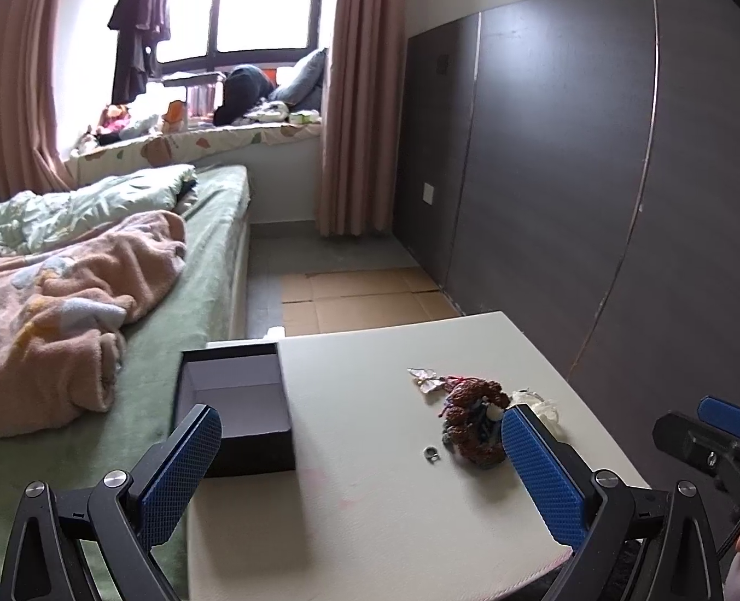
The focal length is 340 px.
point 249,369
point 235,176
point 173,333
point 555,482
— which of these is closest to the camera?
point 555,482

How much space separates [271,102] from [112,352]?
1882mm

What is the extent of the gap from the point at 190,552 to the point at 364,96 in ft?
5.662

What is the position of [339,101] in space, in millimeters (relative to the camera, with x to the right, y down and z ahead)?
(-140, -956, 1412)

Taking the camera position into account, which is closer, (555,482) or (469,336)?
(555,482)

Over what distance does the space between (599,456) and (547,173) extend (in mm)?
752

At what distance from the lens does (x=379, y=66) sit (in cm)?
139.2

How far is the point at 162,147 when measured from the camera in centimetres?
138.5

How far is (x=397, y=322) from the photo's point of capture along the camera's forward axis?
1241mm

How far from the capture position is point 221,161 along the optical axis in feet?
5.024

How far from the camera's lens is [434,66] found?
1225 millimetres

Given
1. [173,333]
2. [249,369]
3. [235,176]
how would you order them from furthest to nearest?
[235,176] → [173,333] → [249,369]

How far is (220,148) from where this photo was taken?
4.910 feet

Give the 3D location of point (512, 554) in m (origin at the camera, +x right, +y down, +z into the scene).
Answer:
(0.119, 0.205, 0.198)

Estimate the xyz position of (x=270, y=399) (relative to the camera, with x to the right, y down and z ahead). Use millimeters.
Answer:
(-103, 102, 328)

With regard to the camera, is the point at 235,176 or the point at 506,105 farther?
the point at 235,176

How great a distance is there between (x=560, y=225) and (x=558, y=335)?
0.289 m

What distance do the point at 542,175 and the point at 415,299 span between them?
2.431 ft

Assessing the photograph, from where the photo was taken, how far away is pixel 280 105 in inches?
64.58

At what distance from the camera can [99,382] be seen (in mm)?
270

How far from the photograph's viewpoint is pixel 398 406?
1.133ft

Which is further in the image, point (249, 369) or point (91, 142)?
point (91, 142)

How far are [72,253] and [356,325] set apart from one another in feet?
3.070
